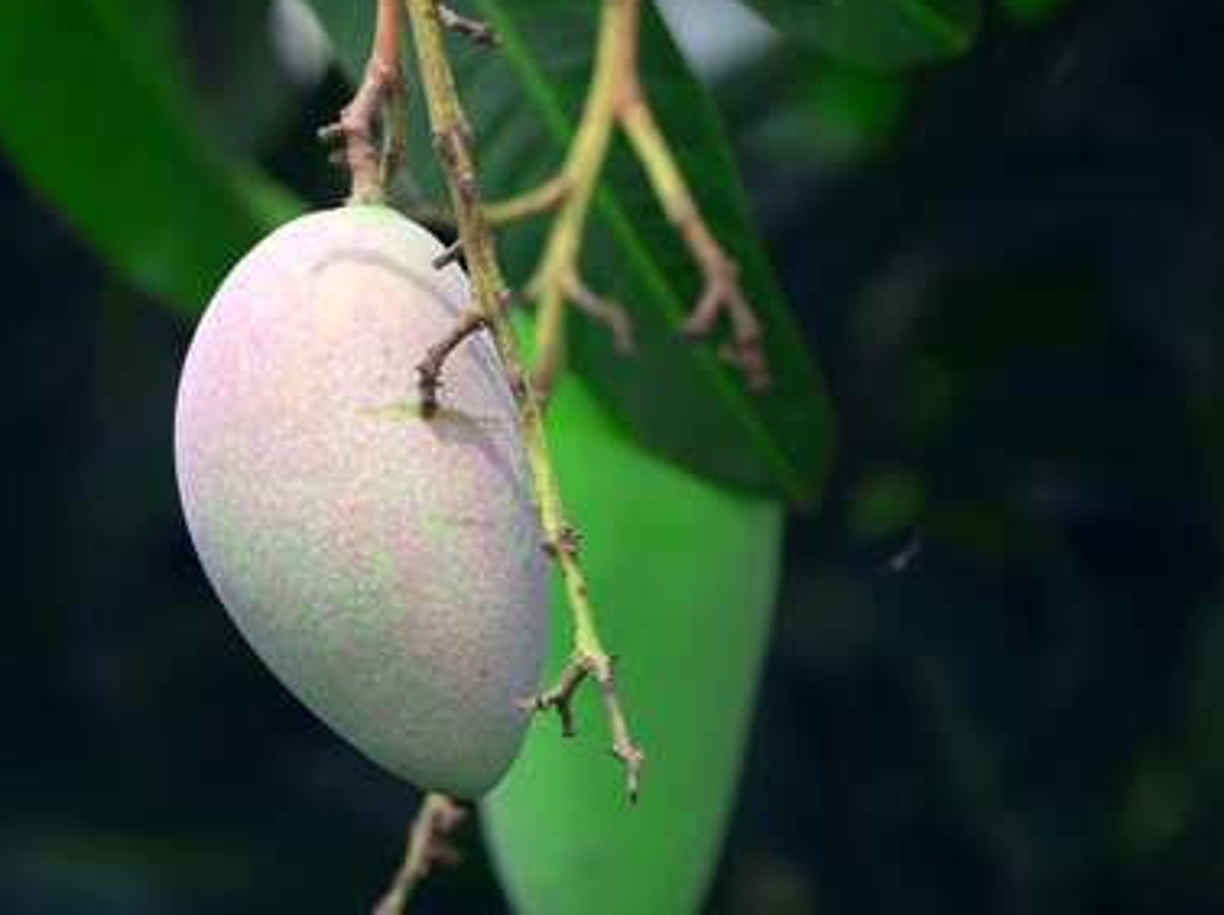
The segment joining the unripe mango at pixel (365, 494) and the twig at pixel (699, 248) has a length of 3.0in.
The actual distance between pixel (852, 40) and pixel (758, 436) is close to 3.5in.
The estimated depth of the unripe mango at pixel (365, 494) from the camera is 31.1in.
